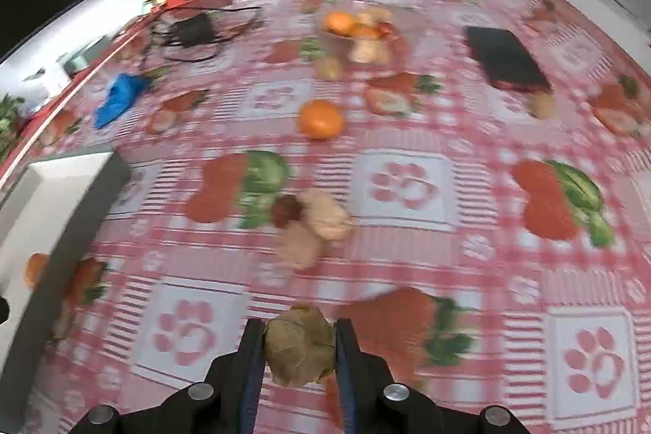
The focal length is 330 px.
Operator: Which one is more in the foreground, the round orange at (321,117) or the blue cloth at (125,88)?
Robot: round orange
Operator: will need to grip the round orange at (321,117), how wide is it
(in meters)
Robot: 0.036
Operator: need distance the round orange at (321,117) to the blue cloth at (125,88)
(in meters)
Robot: 0.332
